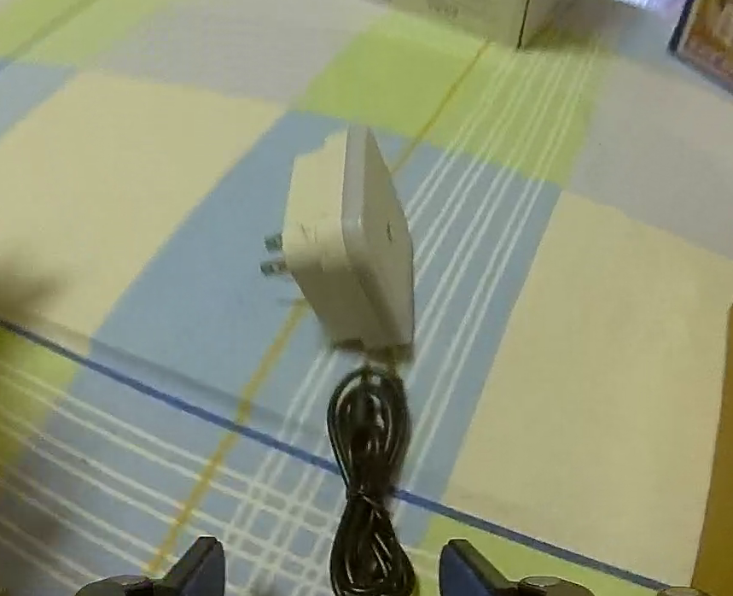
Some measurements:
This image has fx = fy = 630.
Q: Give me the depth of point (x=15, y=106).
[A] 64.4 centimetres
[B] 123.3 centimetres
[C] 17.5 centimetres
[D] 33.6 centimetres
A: D
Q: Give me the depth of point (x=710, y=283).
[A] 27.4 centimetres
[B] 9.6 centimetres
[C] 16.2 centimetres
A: A
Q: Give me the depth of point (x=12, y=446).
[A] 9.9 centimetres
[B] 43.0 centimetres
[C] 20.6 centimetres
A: C
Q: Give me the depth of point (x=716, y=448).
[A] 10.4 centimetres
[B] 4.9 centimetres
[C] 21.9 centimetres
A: C
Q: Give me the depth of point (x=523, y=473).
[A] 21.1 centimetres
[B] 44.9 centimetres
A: A
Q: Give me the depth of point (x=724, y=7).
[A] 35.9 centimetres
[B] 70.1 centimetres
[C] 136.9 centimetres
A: A
